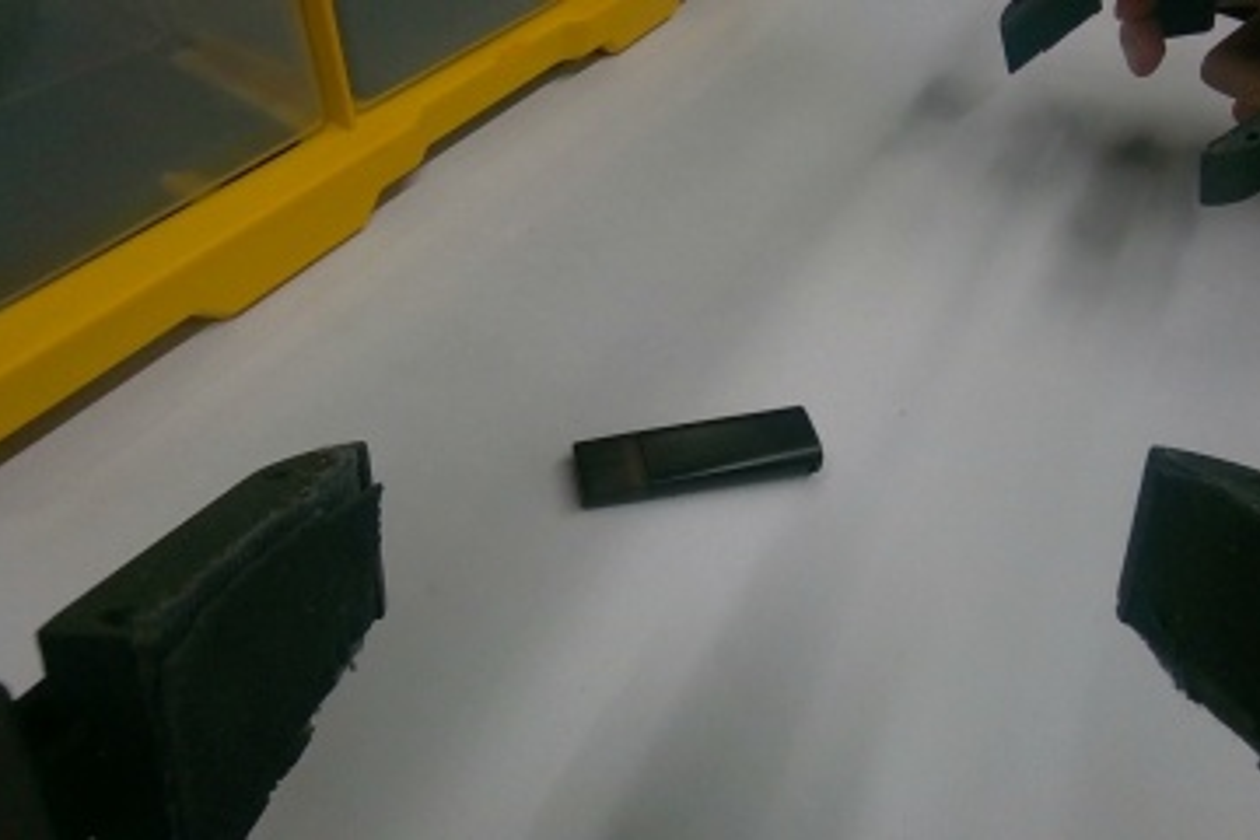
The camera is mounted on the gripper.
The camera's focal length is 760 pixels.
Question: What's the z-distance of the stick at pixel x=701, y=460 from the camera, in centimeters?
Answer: 18.5cm

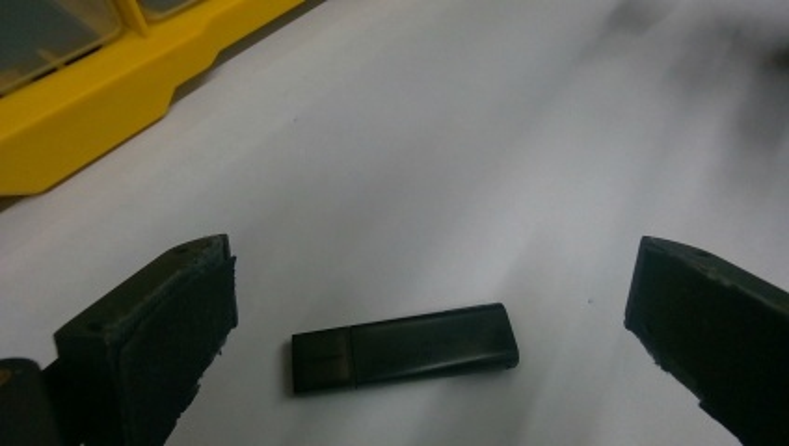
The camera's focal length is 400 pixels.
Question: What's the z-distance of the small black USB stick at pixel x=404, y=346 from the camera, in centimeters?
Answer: 11.0cm

